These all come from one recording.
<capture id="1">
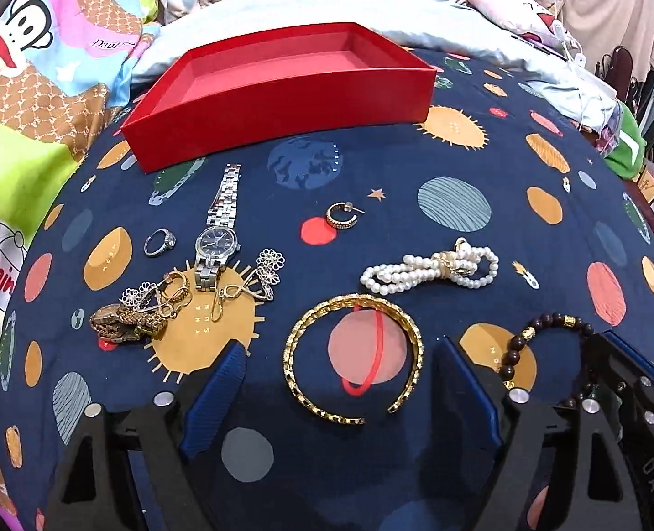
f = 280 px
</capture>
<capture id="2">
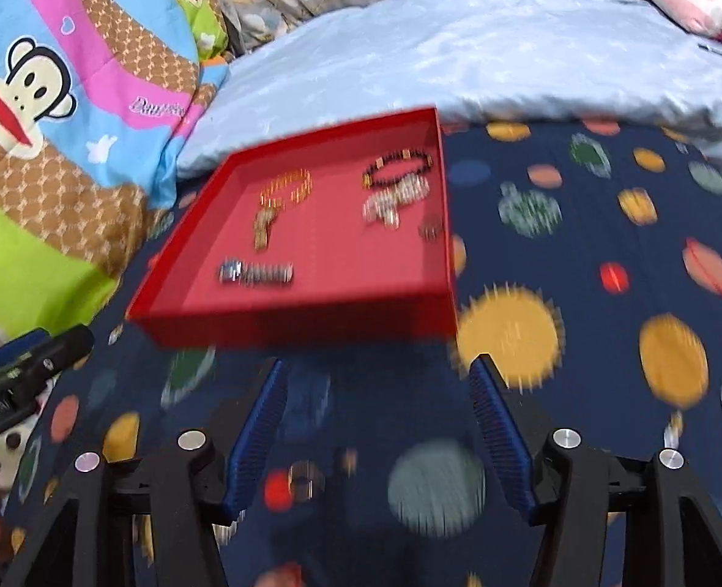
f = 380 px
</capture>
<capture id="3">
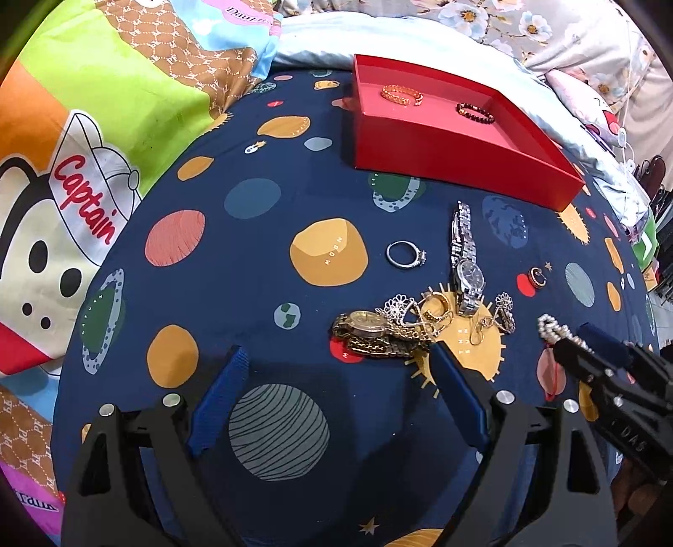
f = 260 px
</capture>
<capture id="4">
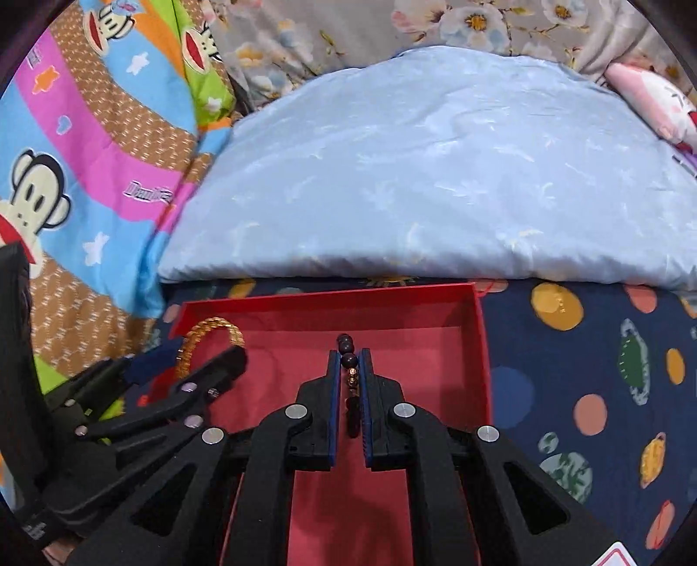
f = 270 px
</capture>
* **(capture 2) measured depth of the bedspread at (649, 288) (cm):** 19.7
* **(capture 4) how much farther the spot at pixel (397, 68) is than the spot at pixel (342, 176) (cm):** 28.9
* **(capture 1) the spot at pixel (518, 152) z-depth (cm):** 19.0
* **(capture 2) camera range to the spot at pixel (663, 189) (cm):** 24.7
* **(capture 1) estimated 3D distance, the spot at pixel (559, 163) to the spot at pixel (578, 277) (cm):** 13.5
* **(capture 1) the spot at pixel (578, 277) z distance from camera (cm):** 12.6
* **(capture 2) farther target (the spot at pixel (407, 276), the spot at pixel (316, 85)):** spot at pixel (316, 85)
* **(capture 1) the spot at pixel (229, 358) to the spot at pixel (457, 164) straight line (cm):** 18.7
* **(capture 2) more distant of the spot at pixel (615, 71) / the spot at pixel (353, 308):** spot at pixel (615, 71)
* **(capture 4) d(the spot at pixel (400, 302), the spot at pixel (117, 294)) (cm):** 34.9
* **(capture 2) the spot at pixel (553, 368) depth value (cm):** 19.0
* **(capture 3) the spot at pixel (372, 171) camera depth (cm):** 19.4
